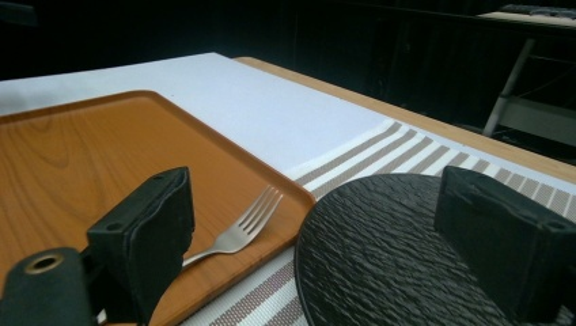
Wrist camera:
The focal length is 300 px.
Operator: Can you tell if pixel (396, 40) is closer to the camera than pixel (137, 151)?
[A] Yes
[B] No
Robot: [B]
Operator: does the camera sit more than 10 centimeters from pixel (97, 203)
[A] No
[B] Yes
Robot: [B]
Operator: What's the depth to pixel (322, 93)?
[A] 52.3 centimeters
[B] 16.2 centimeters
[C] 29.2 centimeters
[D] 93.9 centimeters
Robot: [A]
